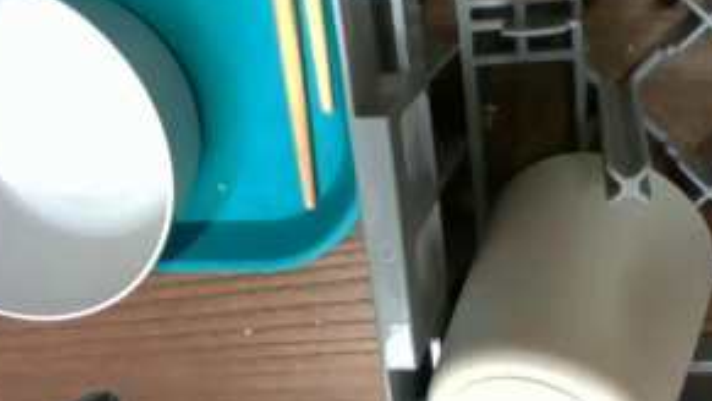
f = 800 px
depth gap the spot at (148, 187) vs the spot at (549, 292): 124 millimeters.
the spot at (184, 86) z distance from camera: 285 millimeters.
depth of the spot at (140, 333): 354 millimeters.
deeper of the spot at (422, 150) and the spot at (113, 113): The spot at (113, 113).
